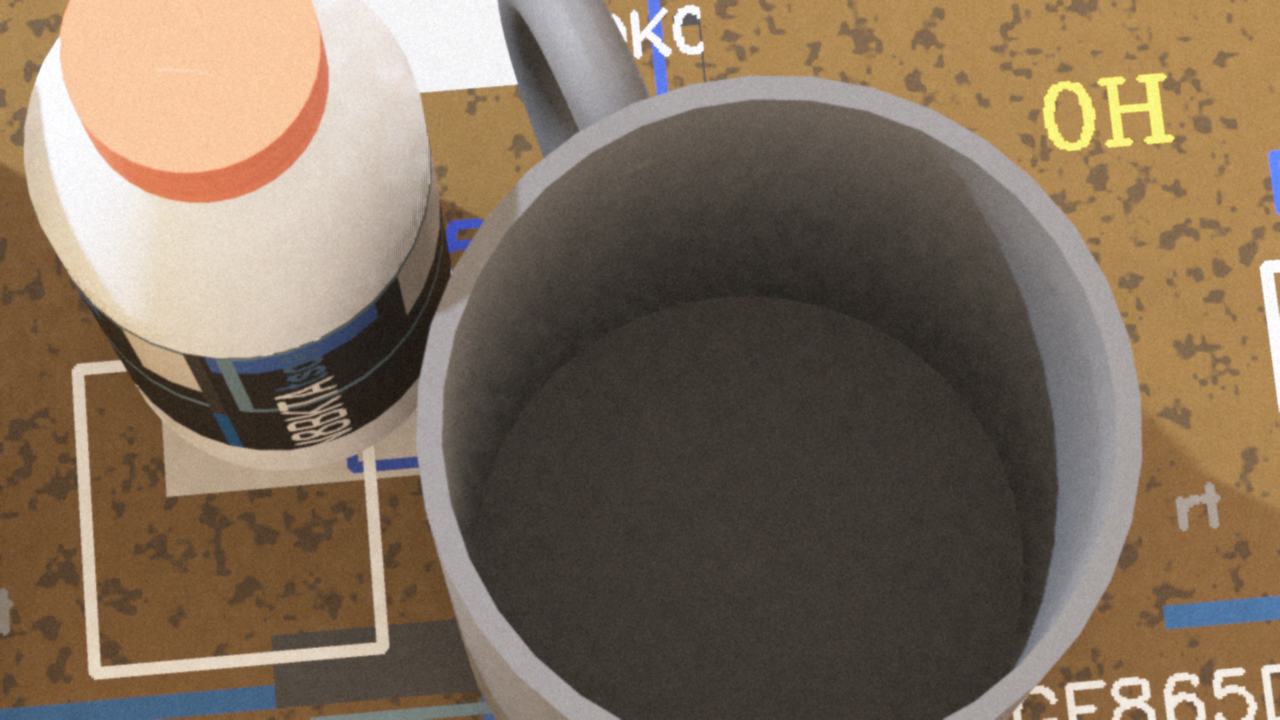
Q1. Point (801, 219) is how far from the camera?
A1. approx. 48.1 cm

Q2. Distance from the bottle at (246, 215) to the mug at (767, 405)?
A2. approx. 12.1 cm

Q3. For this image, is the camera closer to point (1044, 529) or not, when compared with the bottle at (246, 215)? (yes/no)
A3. no

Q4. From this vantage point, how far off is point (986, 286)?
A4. approx. 46.7 cm

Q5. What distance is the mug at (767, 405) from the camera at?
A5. approx. 52.1 cm

